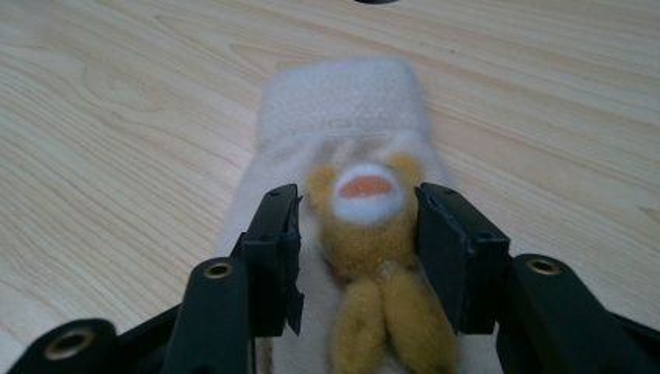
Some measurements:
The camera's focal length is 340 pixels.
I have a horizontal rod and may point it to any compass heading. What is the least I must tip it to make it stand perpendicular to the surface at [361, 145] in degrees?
85°
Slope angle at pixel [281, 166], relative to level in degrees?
19°
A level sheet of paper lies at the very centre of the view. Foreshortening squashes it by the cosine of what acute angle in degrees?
34°
